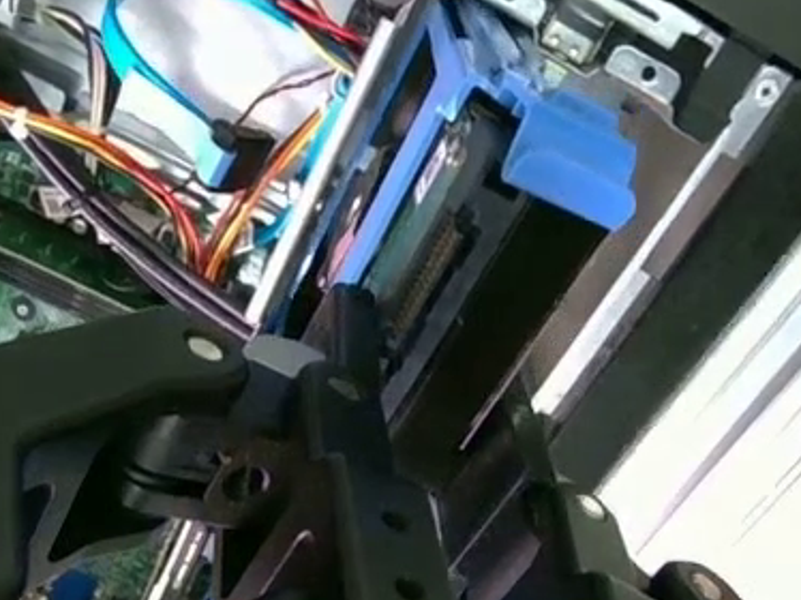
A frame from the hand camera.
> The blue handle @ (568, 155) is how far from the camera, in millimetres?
about 120 mm
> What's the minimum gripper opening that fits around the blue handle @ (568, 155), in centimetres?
about 1.8 cm
